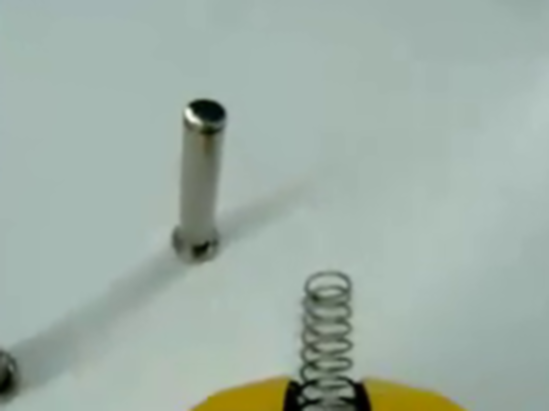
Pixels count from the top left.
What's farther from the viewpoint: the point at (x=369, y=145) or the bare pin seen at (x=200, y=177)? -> Measured from the camera, the farther of the point at (x=369, y=145) and the bare pin seen at (x=200, y=177) is the point at (x=369, y=145).
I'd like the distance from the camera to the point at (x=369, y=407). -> Looking through the camera, the point at (x=369, y=407) is about 90 mm away.
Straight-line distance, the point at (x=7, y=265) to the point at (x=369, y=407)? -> The segment joining the point at (x=7, y=265) and the point at (x=369, y=407) has a length of 123 mm.
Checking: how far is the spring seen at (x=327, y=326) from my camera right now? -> The distance from the camera to the spring seen at (x=327, y=326) is 142 mm.
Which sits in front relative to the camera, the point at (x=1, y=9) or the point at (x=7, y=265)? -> Out of the point at (x=1, y=9) and the point at (x=7, y=265), closest to the camera is the point at (x=7, y=265).
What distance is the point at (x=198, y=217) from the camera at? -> As far as I can tell, the point at (x=198, y=217) is 139 mm from the camera.
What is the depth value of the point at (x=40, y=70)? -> In camera coordinates, the point at (x=40, y=70) has a depth of 208 mm.
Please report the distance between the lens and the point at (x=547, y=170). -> The distance from the camera to the point at (x=547, y=170) is 230 mm.
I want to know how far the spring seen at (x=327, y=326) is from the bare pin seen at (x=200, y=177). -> The Euclidean distance from the spring seen at (x=327, y=326) to the bare pin seen at (x=200, y=177) measures 63 mm.
